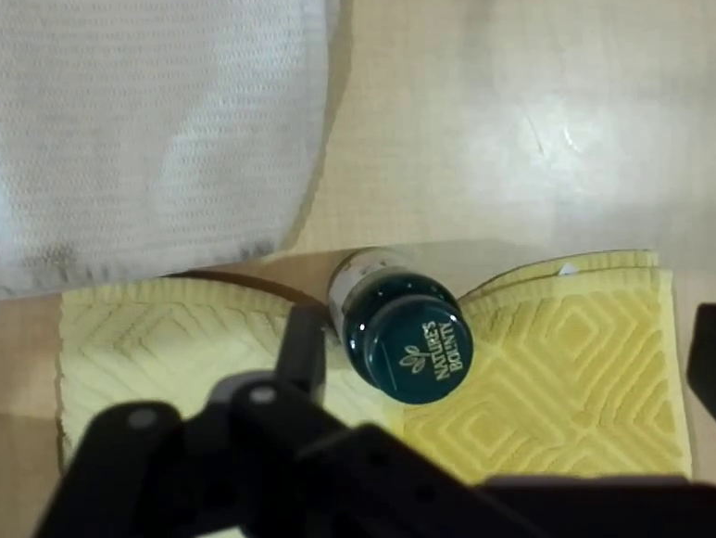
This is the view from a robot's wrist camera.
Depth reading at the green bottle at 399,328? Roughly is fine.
The camera is 25 cm from the green bottle at 399,328.

